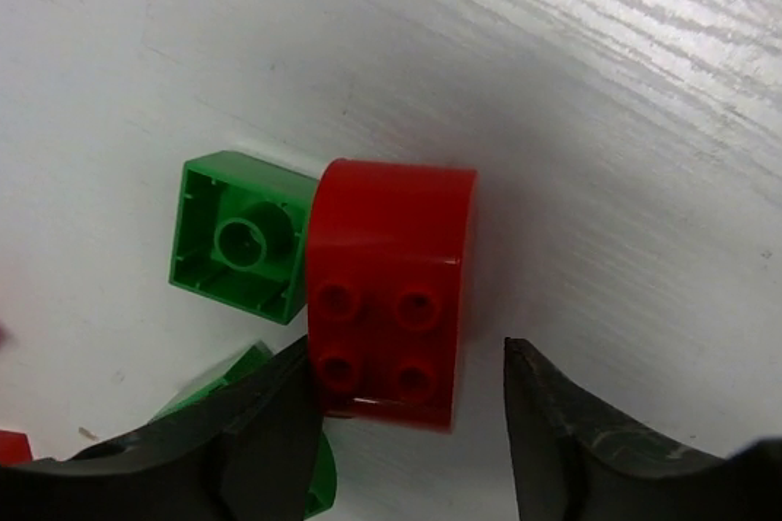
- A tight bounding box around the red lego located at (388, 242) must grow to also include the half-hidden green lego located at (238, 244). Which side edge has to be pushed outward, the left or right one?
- Left.
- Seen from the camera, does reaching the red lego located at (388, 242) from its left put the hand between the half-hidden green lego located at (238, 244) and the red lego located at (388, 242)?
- Yes.
